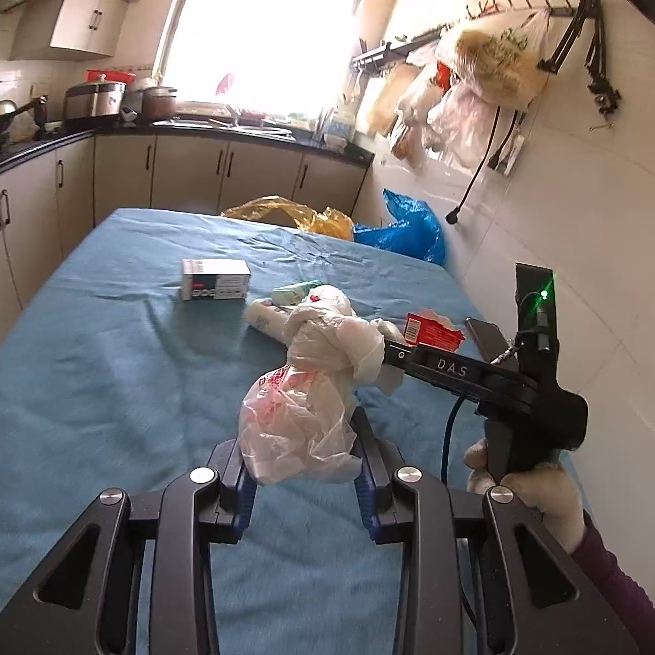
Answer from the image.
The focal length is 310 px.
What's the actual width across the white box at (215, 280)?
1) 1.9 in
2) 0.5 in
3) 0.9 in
1)
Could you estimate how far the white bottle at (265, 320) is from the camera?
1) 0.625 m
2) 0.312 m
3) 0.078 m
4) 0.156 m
2)
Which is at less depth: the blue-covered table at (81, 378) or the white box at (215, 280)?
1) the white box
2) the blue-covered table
2)
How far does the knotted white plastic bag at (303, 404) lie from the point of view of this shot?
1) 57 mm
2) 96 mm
2)
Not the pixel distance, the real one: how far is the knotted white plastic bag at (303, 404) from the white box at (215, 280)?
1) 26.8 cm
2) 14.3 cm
1)
